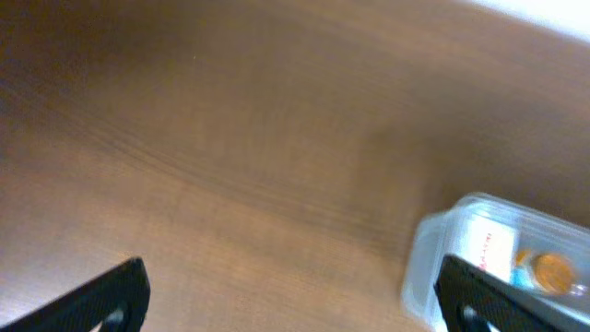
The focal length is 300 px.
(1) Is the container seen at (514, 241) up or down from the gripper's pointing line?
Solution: down
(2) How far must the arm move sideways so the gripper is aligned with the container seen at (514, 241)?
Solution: right 23.1 cm
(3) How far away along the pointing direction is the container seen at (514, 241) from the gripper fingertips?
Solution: around 17.7 cm
